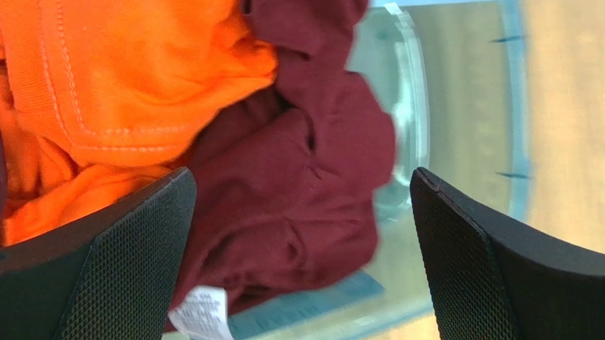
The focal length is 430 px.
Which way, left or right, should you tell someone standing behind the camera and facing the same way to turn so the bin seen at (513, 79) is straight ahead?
right
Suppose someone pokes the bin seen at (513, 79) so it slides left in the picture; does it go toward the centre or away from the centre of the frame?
toward the centre
